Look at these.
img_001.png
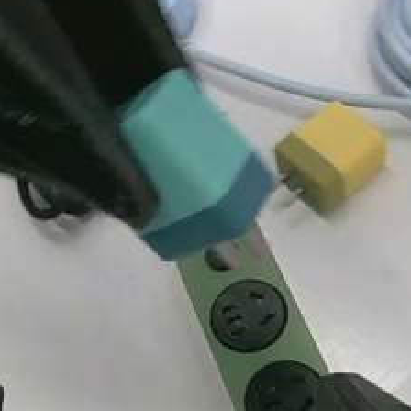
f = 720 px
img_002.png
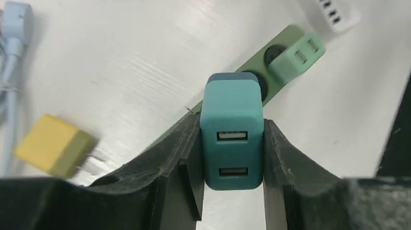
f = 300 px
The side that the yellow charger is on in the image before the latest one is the right.
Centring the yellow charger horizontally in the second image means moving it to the right.
